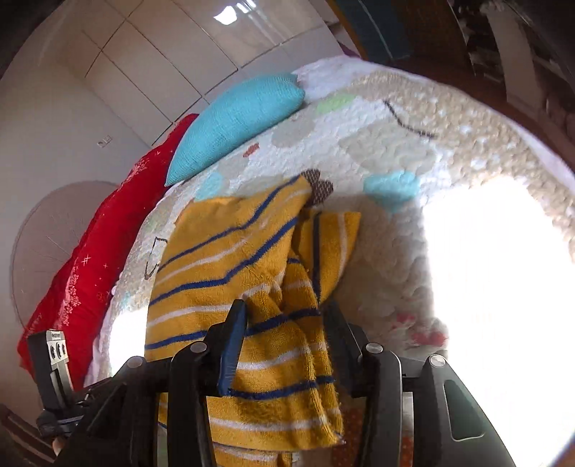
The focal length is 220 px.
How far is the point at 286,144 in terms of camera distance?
0.346 meters

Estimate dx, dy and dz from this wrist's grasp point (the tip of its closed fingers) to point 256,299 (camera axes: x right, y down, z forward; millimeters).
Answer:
(-18, -4, 5)

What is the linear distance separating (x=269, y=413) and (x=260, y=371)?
0.026 meters

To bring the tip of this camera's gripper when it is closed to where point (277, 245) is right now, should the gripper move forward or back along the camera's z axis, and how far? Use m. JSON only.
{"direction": "forward", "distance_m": 0.022}

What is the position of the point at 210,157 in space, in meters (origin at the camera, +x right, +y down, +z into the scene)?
(-0.185, -0.227, 0.505)

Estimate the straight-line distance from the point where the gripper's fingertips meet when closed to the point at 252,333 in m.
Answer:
0.025

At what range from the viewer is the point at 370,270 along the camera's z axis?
0.156m

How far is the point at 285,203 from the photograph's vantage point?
7.02 inches

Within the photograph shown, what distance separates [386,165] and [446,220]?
0.304ft

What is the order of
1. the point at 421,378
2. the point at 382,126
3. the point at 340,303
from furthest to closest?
1. the point at 382,126
2. the point at 340,303
3. the point at 421,378

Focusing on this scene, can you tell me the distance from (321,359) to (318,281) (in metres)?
0.055

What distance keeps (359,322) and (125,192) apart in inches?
33.36

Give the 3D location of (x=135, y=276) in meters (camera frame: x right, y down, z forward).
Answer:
(-0.373, 0.072, 0.463)

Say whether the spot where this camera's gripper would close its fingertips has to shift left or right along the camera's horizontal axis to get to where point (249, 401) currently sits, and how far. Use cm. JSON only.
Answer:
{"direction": "left", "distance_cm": 2.0}

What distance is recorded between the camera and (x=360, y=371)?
6.8cm

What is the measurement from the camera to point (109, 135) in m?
1.453

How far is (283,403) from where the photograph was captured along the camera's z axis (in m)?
0.096

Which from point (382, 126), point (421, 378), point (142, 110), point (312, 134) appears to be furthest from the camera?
point (142, 110)

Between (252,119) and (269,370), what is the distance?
479 mm

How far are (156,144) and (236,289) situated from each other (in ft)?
8.257

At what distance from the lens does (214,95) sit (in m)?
1.584

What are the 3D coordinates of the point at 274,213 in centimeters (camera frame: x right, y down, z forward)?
(-0.8, -2.7, 17.6)

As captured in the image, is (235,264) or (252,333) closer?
(252,333)

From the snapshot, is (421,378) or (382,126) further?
(382,126)

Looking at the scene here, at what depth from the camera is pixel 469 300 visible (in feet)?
0.328

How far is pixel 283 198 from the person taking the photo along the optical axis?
0.613ft

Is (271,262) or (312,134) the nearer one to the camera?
(271,262)
